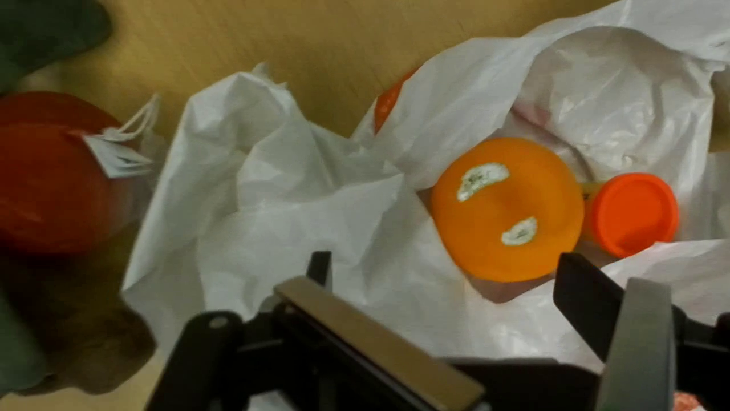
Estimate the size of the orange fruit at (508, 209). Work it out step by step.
Real span ≈ 7.3 cm
Endpoints: (469, 150), (550, 272)
Span in pixels = √((550 − 469)² + (272 − 150)²) = 146 px
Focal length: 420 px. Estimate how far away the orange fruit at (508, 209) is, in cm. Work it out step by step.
Depth = focal length × real span ÷ span in pixels = 420 × 7.3 ÷ 146 = 21.0 cm
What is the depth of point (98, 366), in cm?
20.1
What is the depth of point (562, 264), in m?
0.158
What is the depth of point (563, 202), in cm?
20.2
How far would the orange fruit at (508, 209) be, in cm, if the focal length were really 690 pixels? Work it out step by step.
Depth = focal length × real span ÷ span in pixels = 690 × 7.3 ÷ 146 = 34.5 cm
